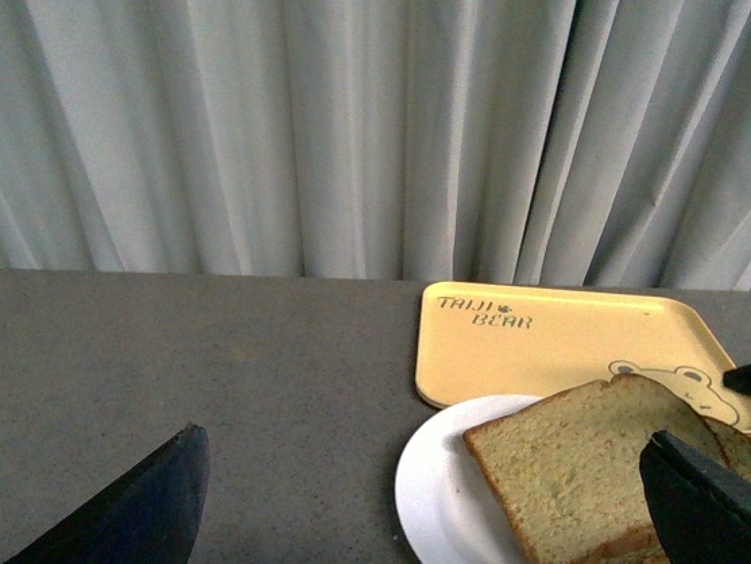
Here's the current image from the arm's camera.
The gripper-frame move from the fingertips to the plate near (x=452, y=520) is 4.5 cm to the right, 22.5 cm down and 17.5 cm forward.
